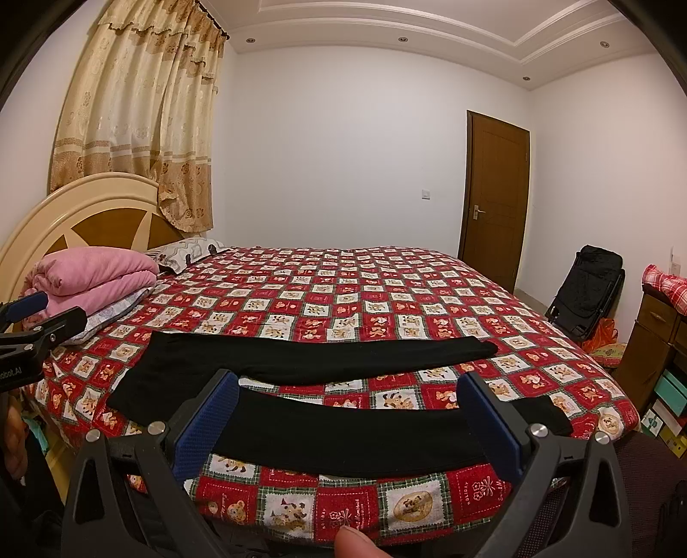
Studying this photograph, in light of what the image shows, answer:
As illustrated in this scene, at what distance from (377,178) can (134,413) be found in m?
2.528

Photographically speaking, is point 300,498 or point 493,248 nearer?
point 300,498

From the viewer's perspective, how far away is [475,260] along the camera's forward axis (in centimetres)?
265.3

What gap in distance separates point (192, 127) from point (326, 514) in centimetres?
213.1

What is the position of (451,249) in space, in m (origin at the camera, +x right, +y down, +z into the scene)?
(1.129, -0.492, 2.623)

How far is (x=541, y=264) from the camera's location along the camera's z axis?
2.333 metres

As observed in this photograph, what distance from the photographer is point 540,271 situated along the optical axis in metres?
2.361

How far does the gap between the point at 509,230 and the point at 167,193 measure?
322.2 cm

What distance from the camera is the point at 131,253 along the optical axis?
2.380ft

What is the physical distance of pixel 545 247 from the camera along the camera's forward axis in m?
2.241

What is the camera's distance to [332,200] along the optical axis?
240.5 centimetres

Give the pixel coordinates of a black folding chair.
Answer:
(588, 288)

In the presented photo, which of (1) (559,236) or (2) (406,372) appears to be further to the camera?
(1) (559,236)

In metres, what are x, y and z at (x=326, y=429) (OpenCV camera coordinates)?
(-0.029, 0.208, 0.371)

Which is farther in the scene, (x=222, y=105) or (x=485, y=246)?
(x=485, y=246)

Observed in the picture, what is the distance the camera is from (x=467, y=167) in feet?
7.566

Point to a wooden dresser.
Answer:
(658,339)

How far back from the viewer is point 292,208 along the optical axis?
2.410 meters

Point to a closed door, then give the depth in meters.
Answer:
(494, 197), 2.399 meters

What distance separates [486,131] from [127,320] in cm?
325.7
